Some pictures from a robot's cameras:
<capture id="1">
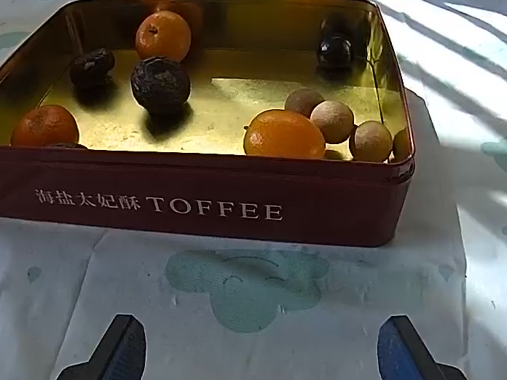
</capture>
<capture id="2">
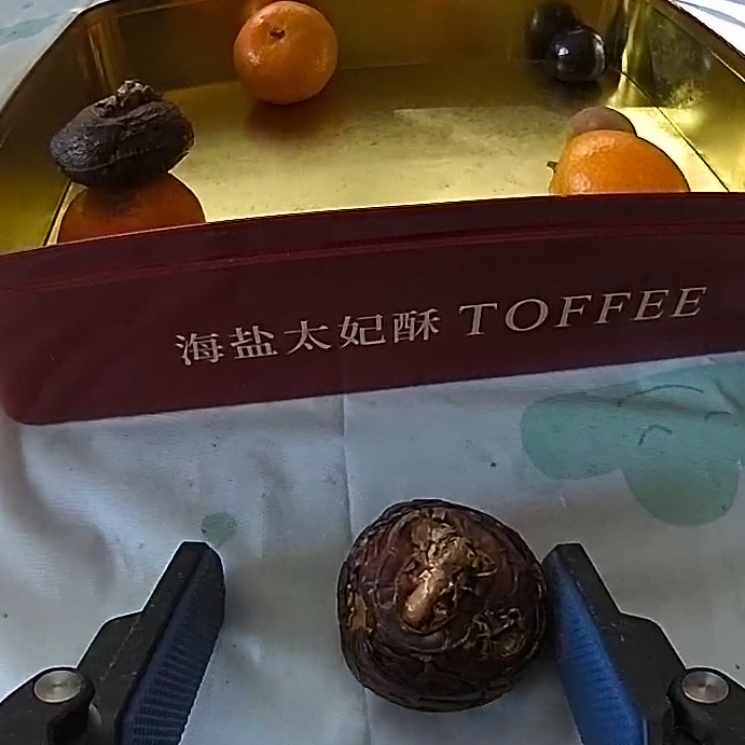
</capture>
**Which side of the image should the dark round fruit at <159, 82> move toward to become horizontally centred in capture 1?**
right

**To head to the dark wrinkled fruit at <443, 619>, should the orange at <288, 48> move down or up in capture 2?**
down

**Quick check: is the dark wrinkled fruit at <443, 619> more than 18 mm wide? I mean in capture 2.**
yes

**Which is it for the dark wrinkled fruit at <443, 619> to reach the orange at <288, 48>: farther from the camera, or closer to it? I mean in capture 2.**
farther

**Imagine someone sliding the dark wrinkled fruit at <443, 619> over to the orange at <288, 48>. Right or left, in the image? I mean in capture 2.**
left

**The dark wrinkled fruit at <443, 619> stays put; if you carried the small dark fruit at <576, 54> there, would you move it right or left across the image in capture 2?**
left

